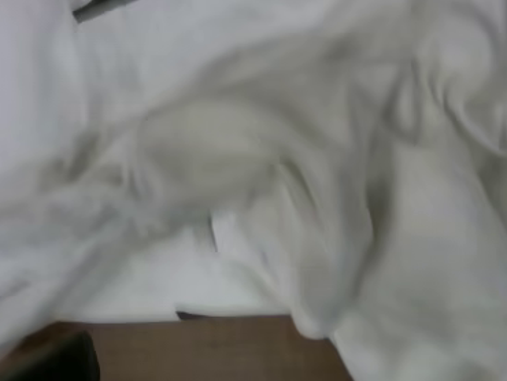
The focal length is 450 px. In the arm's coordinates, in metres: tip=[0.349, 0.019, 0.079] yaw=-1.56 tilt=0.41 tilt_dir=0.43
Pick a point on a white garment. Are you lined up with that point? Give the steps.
White garment: pixel (361, 139)
Where the gripper would land: (357, 263)
Gap right in the picture: about 0.003 m
Gap up in the picture: about 0.049 m
Picture right, in the arm's axes = (cos(yaw), sin(yaw)) = (cos(-1.56), sin(-1.56)) = (0.011, -1.000)
Picture up, in the arm's axes = (-sin(yaw), cos(yaw)) = (1.000, 0.011)
Move = gap right * picture right + gap up * picture up = 0.003 * (0.011, -1.000) + 0.049 * (1.000, 0.011) = (0.049, -0.002) m
Target = tip + move = (0.349, 0.019) + (0.049, -0.002) = (0.398, 0.017) m
Distance to move = sqrt(0.049^2 + (-0.002)^2) = 0.049 m
Lined up (within 0.02 m)? 0.049 >= 0.02, so no
